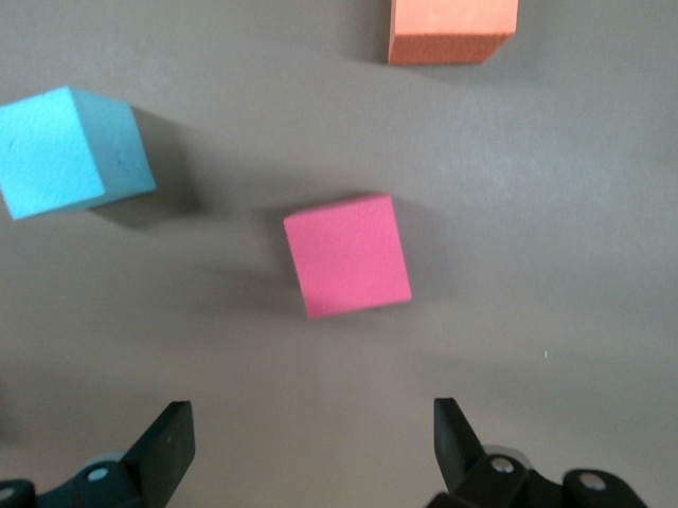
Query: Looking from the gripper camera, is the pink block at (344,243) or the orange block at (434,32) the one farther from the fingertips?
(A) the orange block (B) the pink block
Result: A
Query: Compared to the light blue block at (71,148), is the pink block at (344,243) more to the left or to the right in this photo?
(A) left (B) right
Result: B
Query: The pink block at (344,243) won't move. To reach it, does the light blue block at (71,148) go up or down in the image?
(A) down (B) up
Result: A
